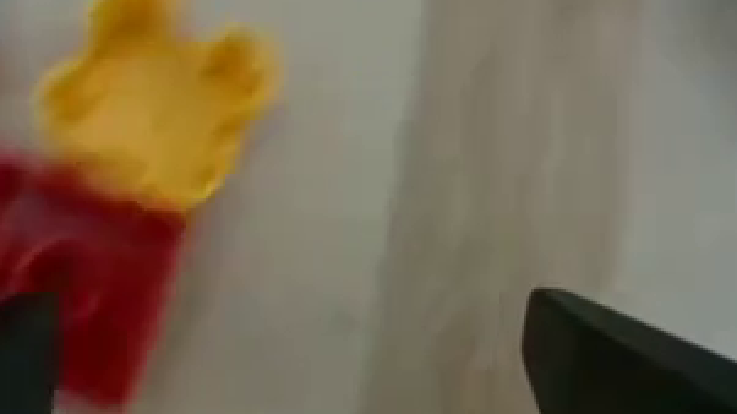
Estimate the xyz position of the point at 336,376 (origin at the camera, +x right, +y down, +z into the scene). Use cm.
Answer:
(-0.6, 3.1, 14.5)

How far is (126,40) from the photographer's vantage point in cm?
12.7

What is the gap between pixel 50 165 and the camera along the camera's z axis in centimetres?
13.4

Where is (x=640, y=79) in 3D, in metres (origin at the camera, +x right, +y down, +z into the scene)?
(0.055, -0.026, 0.175)

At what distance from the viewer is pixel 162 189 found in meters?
0.122

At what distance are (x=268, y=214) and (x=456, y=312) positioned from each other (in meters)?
0.040

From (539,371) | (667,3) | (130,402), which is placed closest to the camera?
(539,371)

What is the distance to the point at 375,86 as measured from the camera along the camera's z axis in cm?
15.6

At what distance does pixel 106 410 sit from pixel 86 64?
5.9cm

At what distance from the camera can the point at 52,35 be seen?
0.137 meters

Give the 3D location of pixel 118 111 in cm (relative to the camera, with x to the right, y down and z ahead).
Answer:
(-4.0, -1.5, 12.3)

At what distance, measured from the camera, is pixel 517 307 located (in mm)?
159

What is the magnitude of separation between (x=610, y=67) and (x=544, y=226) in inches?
1.47

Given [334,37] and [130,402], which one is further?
[334,37]

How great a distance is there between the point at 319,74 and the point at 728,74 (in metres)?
0.089

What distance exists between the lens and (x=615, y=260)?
0.167 metres

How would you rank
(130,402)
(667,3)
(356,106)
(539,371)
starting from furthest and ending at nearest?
(667,3) → (356,106) → (130,402) → (539,371)

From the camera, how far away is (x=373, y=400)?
147 millimetres

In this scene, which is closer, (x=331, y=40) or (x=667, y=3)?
(x=331, y=40)

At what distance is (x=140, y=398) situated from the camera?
0.134 m

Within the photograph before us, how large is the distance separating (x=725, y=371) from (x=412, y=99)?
0.279ft

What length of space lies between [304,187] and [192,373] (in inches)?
1.56

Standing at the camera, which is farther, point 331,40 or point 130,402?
point 331,40
